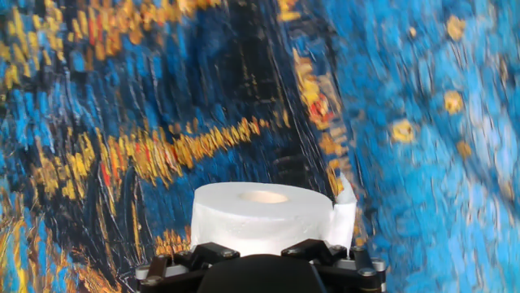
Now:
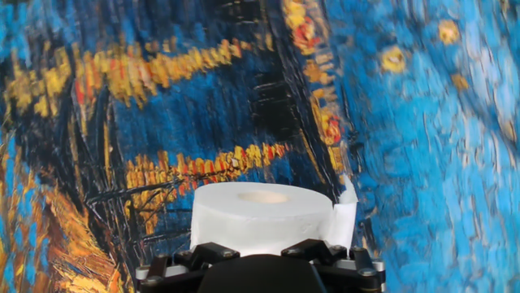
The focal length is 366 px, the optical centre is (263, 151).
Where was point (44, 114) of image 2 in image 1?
[72, 197]
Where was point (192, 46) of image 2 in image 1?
[213, 126]
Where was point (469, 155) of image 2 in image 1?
[472, 215]
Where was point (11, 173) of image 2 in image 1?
[44, 254]
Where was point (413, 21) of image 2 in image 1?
[420, 94]
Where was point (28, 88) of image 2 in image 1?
[55, 173]
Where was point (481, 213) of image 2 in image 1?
[482, 265]
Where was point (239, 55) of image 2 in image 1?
[258, 132]
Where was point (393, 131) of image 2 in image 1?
[404, 195]
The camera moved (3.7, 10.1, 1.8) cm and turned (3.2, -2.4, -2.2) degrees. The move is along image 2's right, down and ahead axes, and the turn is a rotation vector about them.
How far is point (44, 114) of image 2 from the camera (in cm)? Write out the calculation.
Same point in image 1: (72, 197)
Lens distortion: small
With the camera's turn undone = (72, 197) rotated by (-3.2, 2.4, 2.2) degrees = (88, 210)
Disparity in y = 210 - 114 = 96 px
Pixels from centre = 210 - 151 = 59 px
Depth = (focal length * move down - pixels from centre * move ahead) / disparity = (366 * 10.1 - 59 * 1.8) / 96 = (3696.6 - 106.2) / 96 = 3590.4 / 96 = 37.4 cm
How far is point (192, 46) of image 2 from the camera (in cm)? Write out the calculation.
Same point in image 1: (213, 126)
Lens distortion: small
With the camera's turn undone = (213, 126) rotated by (-3.2, 2.4, 2.2) degrees = (229, 145)
Disparity in y = 145 - 46 = 99 px
Pixels from centre = 145 - 151 = -6 px
Depth = (focal length * move down - pixels from centre * move ahead) / disparity = (366 * 10.1 - (-6) * 1.8) / 99 = (3696.6 - (-10.8)) / 99 = 3707.4 / 99 = 37.4 cm
